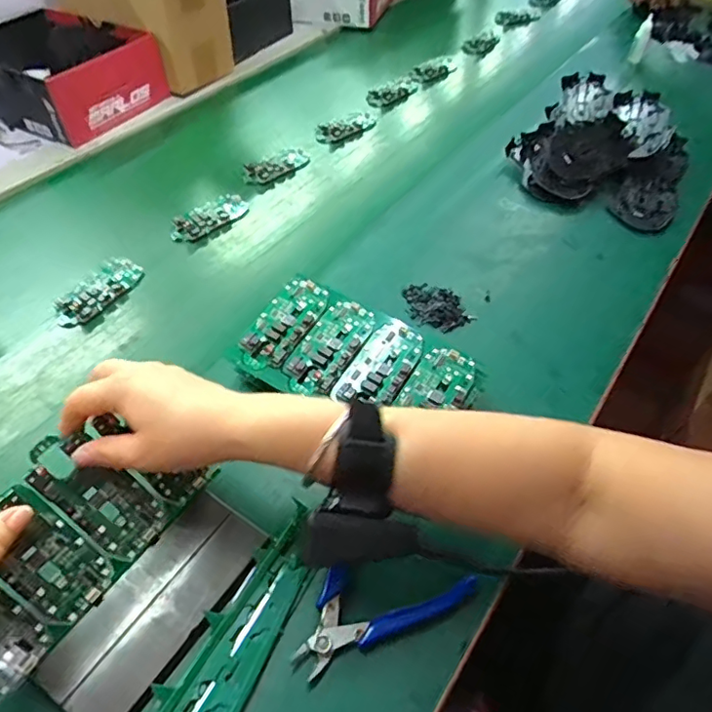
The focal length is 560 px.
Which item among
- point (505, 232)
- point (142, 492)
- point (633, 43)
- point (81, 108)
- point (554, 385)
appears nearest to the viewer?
point (142, 492)

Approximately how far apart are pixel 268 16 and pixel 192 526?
0.98 meters

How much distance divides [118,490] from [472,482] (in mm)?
238

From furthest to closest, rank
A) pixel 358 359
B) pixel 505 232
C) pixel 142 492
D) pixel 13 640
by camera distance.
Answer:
pixel 505 232 → pixel 358 359 → pixel 142 492 → pixel 13 640

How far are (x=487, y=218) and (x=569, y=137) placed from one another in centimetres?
16.4

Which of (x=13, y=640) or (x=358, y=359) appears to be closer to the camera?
(x=13, y=640)

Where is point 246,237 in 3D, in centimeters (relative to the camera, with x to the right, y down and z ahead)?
(-12.7, -13.7, 64.8)

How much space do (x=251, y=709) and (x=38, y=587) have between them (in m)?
0.15

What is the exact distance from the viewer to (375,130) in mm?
802

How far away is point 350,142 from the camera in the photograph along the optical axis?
77.5 cm

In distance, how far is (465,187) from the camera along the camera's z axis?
2.256 feet

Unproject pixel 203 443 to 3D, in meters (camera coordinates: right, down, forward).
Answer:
(-0.091, 0.052, 0.332)

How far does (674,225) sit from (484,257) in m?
0.23

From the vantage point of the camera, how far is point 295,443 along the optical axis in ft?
1.09

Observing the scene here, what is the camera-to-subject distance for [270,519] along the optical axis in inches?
16.19

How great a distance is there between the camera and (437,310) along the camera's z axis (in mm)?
550

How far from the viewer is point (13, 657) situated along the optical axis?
329 mm

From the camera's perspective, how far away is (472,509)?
1.093ft

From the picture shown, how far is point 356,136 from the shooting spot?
30.96 inches

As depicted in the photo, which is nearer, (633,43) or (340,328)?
(340,328)

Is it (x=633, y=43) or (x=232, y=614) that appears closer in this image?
(x=232, y=614)

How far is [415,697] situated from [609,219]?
0.55 metres

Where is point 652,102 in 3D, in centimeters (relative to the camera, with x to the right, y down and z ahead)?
(38.3, -32.8, 72.5)
